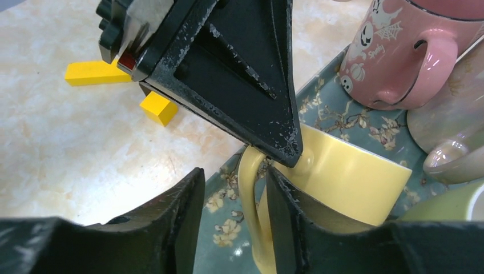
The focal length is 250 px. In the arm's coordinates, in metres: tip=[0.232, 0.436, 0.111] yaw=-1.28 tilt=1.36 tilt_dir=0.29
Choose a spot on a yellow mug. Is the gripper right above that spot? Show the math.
Yellow mug: at (355, 181)
Going straight down, the gripper lands at: (235, 172)
Error right in the picture ≈ 0.066 m
Error up in the picture ≈ -0.009 m
Picture right, in the arm's axes = (cos(yaw), sin(yaw)) = (cos(-1.28), sin(-1.28)) = (0.287, -0.958)
Picture up, in the arm's axes = (-sin(yaw), cos(yaw)) = (0.958, 0.287)
Move = error right × picture right + error up × picture up = 0.066 × (0.287, -0.958) + (-0.009) × (0.958, 0.287) = (0.010, -0.066) m
New position = tip + move = (0.232, 0.436) + (0.010, -0.066) = (0.242, 0.370) m
Distance to move = √(0.010² + (-0.066)²) = 0.067 m
Lined up (within 0.02 m)? 0.067 ≥ 0.02, so no
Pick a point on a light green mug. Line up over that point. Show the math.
Light green mug: at (458, 205)
Going straight down, the gripper lands at: (235, 172)
Error right in the picture ≈ 0.122 m
Error up in the picture ≈ -0.022 m
Picture right, in the arm's axes = (cos(yaw), sin(yaw)) = (cos(-1.28), sin(-1.28)) = (0.287, -0.958)
Picture up, in the arm's axes = (-sin(yaw), cos(yaw)) = (0.958, 0.287)
Move = error right × picture right + error up × picture up = 0.122 × (0.287, -0.958) + (-0.022) × (0.958, 0.287) = (0.014, -0.123) m
New position = tip + move = (0.232, 0.436) + (0.014, -0.123) = (0.246, 0.313) m
Distance to move = √(0.014² + (-0.123)²) = 0.124 m
Lined up to begin with (within 0.02 m)? 0.124 ≥ 0.02, so no
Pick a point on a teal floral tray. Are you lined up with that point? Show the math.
Teal floral tray: at (374, 128)
Going straight down, the gripper lands at: (235, 172)
Error right in the picture ≈ 0.144 m
Error up in the picture ≈ 0.081 m
Picture right, in the arm's axes = (cos(yaw), sin(yaw)) = (cos(-1.28), sin(-1.28)) = (0.287, -0.958)
Picture up, in the arm's axes = (-sin(yaw), cos(yaw)) = (0.958, 0.287)
Move = error right × picture right + error up × picture up = 0.144 × (0.287, -0.958) + 0.081 × (0.958, 0.287) = (0.119, -0.115) m
New position = tip + move = (0.232, 0.436) + (0.119, -0.115) = (0.351, 0.321) m
Distance to move = √(0.119² + (-0.115)²) = 0.165 m
Lined up (within 0.02 m)? 0.165 ≥ 0.02, so no
